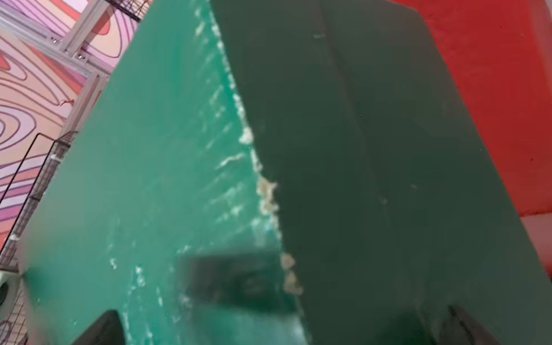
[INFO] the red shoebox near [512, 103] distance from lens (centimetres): 24.3
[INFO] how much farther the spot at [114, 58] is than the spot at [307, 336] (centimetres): 77.9
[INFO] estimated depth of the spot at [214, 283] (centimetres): 9.2
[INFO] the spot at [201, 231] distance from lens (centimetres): 9.4
